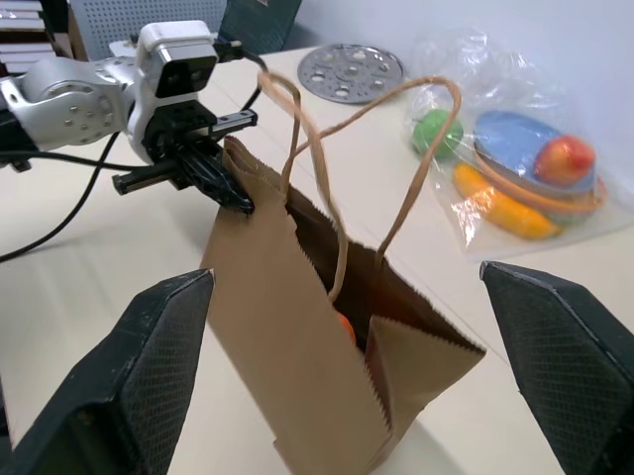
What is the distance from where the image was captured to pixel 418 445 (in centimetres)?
31.4

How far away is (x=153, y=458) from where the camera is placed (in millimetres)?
66

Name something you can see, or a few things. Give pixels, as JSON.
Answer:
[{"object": "plush toy", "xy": [344, 324]}]

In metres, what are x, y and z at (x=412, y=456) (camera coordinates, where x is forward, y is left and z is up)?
(0.309, -0.082, -0.177)

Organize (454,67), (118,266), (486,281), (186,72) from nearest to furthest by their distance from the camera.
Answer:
(486,281), (186,72), (118,266), (454,67)

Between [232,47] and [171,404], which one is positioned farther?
[232,47]

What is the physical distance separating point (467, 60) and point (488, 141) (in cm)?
19.8

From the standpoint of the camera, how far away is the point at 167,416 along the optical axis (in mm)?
72

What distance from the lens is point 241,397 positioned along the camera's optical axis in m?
0.323

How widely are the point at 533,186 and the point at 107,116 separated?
0.498 m

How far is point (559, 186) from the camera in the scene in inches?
20.08

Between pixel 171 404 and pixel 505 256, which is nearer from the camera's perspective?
pixel 171 404

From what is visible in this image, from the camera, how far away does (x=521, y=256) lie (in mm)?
479

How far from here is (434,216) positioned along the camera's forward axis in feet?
1.661

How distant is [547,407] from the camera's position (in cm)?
7.6

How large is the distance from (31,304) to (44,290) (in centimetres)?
1.7

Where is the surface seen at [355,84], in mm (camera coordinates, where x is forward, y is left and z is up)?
(743, -86, 287)

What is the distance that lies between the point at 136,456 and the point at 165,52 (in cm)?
25.3
